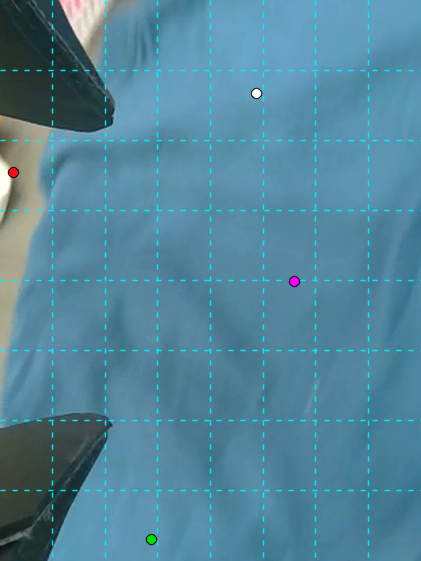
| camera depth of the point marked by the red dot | 0.37 m |
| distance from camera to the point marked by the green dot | 0.23 m |
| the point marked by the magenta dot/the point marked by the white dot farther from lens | the point marked by the white dot |
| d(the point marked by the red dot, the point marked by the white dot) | 0.18 m |
